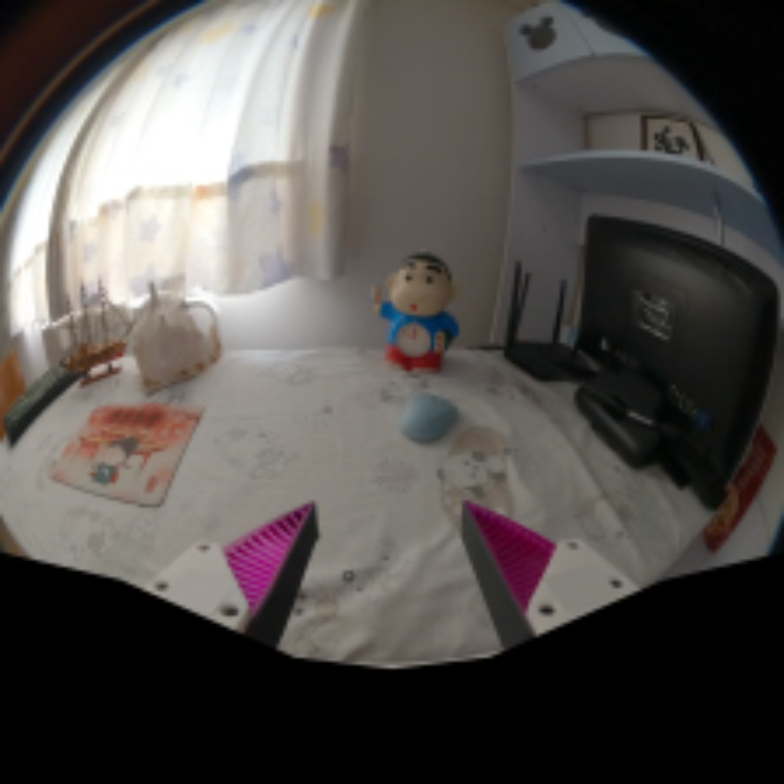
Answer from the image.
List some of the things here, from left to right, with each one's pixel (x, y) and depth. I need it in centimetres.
- cartoon boy figurine: [421, 330]; 53.8 cm
- light blue object: [425, 418]; 39.6 cm

